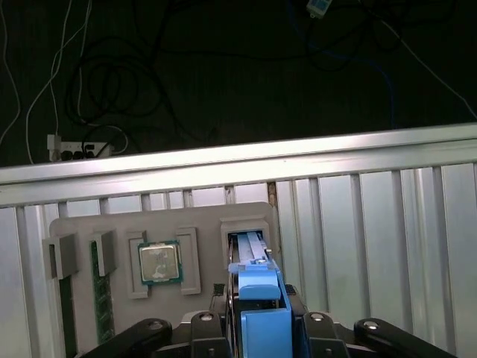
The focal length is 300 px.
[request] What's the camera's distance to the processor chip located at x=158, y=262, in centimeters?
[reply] about 25.8 cm
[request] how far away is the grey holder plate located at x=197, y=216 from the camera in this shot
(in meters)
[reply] about 0.271 m
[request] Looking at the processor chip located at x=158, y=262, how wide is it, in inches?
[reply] about 1.4 in
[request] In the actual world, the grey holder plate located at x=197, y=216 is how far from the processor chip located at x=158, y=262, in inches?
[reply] about 2.1 in
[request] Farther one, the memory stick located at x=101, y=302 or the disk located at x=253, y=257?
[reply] the memory stick
